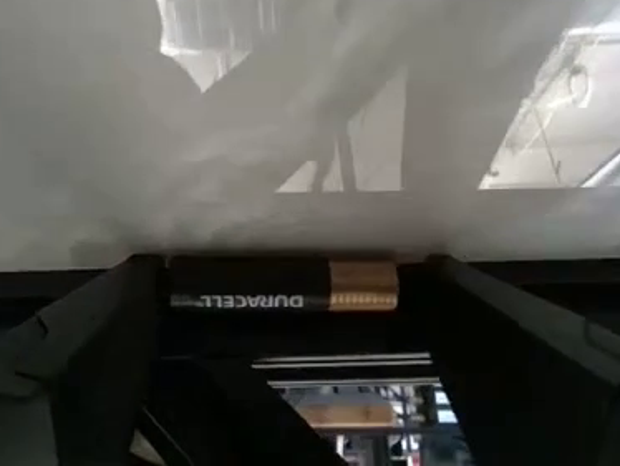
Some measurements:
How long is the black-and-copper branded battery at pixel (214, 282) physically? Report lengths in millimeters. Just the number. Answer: 43
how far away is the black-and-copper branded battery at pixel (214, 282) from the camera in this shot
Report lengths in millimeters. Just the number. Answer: 101
